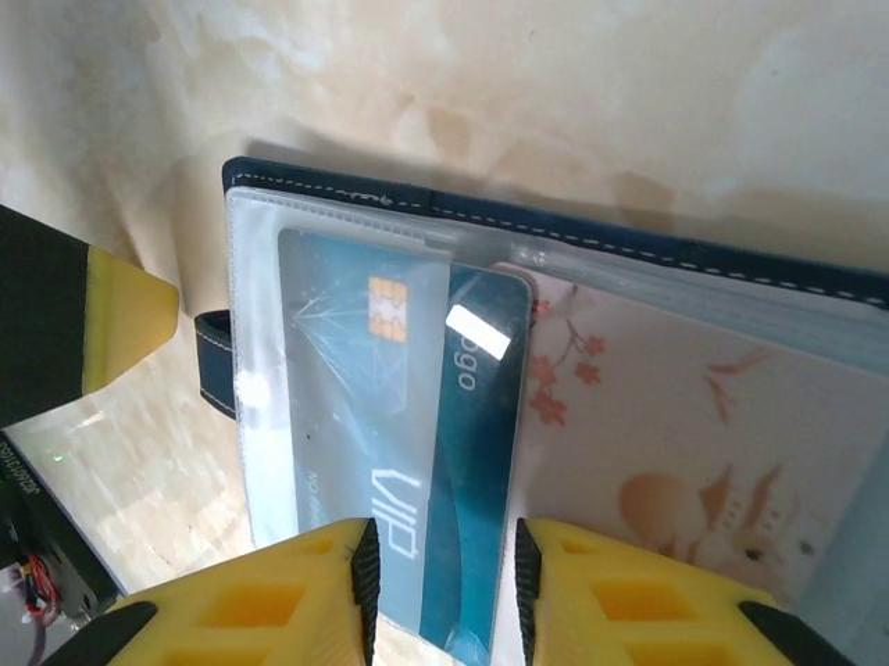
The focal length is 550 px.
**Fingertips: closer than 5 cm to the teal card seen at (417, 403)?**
Yes.

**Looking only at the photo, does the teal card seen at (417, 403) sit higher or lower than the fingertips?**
Higher.

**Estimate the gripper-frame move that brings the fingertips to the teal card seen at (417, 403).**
Left: 0.5 cm, then up: 2.1 cm, then forward: 1.3 cm.

